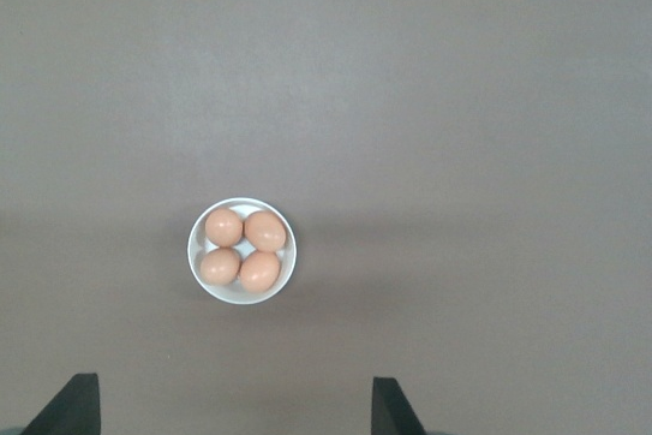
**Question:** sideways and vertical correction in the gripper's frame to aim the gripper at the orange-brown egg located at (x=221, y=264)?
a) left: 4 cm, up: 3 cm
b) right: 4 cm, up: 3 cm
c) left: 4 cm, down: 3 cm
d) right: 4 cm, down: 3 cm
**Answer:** c)

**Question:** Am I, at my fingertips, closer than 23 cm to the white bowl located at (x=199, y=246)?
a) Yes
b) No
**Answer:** b)

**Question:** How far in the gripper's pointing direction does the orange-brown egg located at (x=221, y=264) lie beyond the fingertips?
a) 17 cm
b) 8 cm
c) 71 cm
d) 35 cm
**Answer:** d)

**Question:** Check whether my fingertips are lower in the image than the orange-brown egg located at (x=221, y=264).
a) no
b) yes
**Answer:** b)

